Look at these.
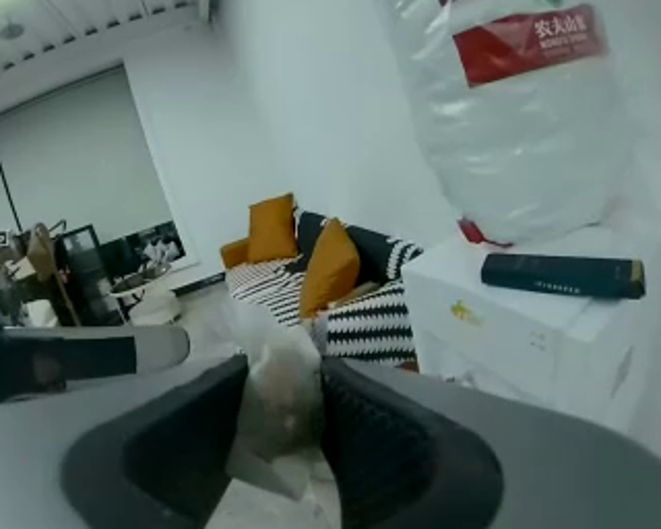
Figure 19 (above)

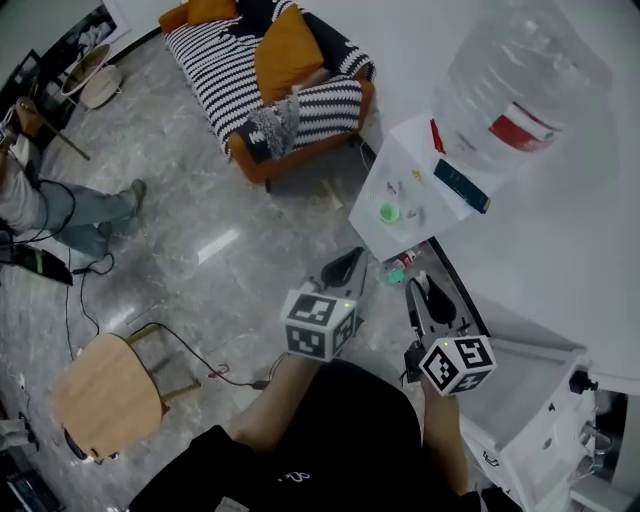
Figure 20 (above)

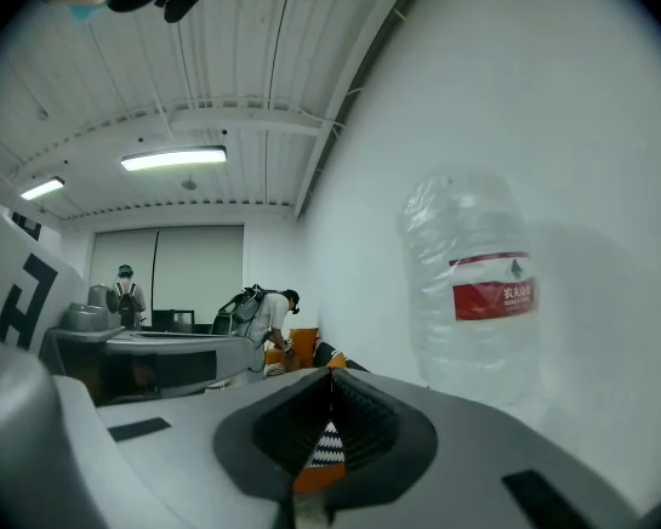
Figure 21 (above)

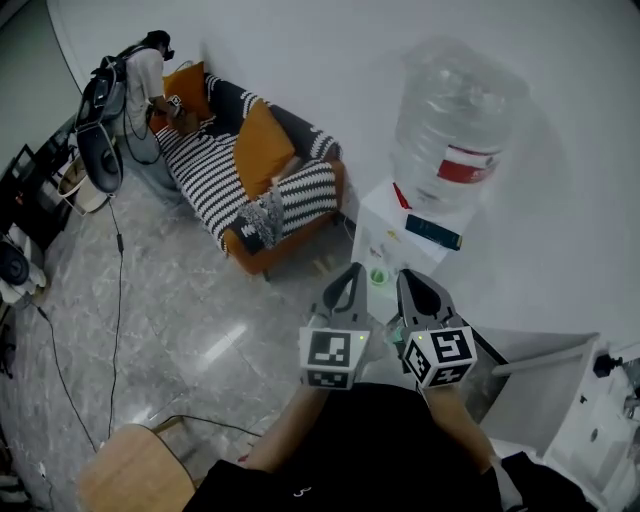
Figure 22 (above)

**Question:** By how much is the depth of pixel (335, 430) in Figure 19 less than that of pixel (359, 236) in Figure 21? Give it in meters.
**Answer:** 1.15 metres

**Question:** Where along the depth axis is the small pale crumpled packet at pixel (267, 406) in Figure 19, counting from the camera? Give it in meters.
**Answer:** ~0.10 metres

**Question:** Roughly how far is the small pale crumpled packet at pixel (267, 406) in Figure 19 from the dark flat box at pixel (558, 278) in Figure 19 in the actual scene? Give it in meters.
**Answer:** ~0.32 metres

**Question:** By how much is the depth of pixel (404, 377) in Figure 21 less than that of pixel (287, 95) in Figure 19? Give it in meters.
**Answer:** 0.84 metres

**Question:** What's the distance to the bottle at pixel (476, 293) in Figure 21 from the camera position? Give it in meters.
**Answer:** ~0.23 metres

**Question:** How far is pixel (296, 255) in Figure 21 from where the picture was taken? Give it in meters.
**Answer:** ~3.09 metres

